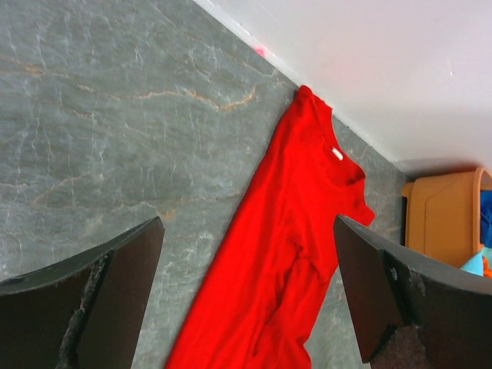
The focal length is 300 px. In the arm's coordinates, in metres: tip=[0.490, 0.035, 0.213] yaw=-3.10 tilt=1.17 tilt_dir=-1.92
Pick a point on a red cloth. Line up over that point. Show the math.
Red cloth: at (257, 305)
Going straight down, the gripper lands at: (116, 225)
Error right in the image: about 0.188 m
Error up in the image: about -0.106 m
Image right, in the arm's axes = (cos(yaw), sin(yaw)) = (cos(-3.10), sin(-3.10)) = (-0.999, -0.042)
Image up, in the arm's axes = (-sin(yaw), cos(yaw)) = (0.042, -0.999)
Move = error right * image right + error up * image up = 0.188 * (-0.999, -0.042) + (-0.106) * (0.042, -0.999) = (-0.192, 0.098) m
Target = tip + move = (0.490, 0.035) + (-0.192, 0.098) = (0.298, 0.133) m
Distance to move = sqrt((-0.192)^2 + 0.098^2) = 0.216 m
Already lined up (within 0.02 m)? 0.216 >= 0.02, so no
